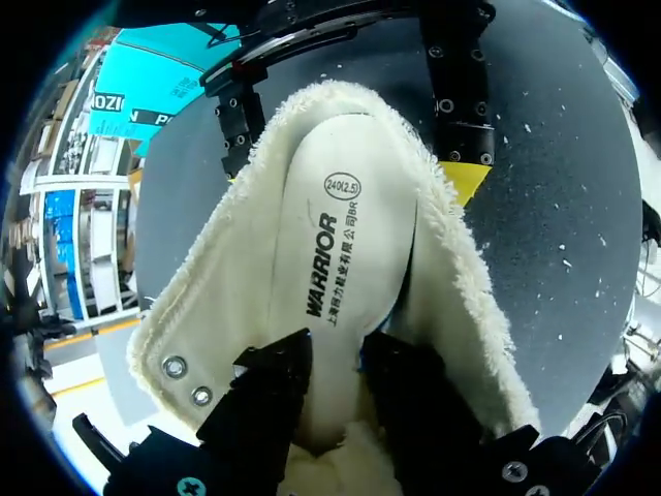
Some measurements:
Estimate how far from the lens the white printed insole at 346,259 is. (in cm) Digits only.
9.5
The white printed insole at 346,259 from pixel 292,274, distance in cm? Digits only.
2.6
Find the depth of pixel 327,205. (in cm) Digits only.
9.3
